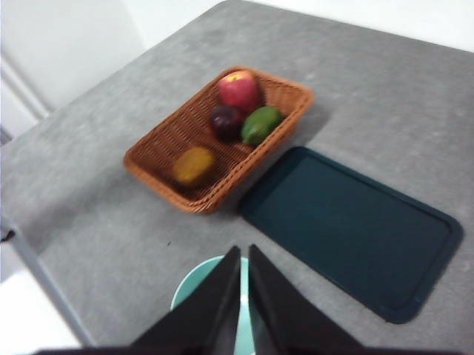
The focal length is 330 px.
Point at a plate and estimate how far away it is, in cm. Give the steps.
Location: (352, 225)
Opposite edges: (269, 169), (436, 280)
Size in pixels = sqrt((436 - 269)^2 + (280 - 169)^2) = 201 px
Physical size ≈ 26.8 cm
Distance = focal length * physical size / size in pixels = 330 * 26.8 / 201 = 44.0 cm
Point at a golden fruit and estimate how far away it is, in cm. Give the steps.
Location: (194, 165)
Opposite edges: (178, 182), (207, 149)
Size in pixels = sqrt((207 - 178)^2 + (182 - 149)^2) = 44 px
Physical size ≈ 6.9 cm
Distance = focal length * physical size / size in pixels = 330 * 6.9 / 44 = 51.8 cm
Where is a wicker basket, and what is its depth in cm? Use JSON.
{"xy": [159, 144], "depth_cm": 57.4}
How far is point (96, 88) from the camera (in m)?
0.80
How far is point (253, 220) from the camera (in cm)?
48.8
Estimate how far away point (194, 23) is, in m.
0.91
